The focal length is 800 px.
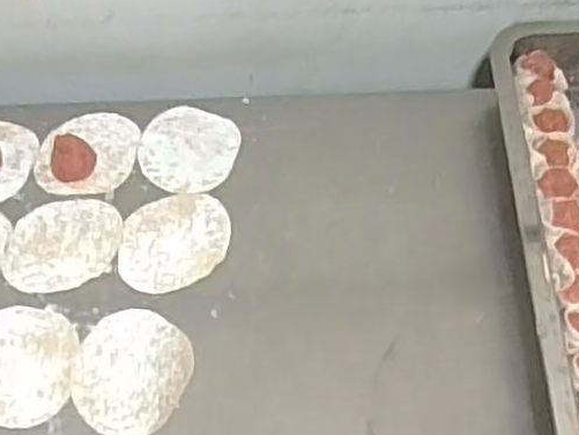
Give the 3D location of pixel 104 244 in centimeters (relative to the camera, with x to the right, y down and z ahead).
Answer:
(-13.8, 2.0, 59.8)

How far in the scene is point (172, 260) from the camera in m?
0.586

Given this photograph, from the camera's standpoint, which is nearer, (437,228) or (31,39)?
(437,228)

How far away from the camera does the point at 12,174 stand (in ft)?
2.091

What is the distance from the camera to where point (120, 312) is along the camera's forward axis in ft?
1.847

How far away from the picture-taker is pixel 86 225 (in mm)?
609

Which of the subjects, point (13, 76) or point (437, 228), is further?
point (13, 76)

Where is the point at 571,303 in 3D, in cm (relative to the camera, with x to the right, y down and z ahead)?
(18.3, 5.6, 52.3)

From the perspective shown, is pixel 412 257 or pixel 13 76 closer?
pixel 412 257

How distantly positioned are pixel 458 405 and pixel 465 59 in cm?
31.5

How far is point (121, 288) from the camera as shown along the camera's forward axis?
57.4cm

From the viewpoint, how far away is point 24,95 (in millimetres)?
711

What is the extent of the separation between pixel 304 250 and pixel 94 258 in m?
0.155

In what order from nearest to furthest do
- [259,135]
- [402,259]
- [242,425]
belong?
1. [242,425]
2. [402,259]
3. [259,135]

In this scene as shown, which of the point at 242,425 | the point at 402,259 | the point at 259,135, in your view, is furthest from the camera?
the point at 259,135

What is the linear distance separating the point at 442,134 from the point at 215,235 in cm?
20.3

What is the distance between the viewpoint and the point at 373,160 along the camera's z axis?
0.633m

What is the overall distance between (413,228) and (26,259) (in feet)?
0.940

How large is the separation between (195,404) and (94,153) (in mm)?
228

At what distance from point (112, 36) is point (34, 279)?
21.7 cm

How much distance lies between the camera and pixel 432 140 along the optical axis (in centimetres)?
64.7

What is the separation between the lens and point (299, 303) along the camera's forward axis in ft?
1.849

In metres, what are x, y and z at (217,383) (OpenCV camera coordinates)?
(-0.047, 0.109, 0.530)
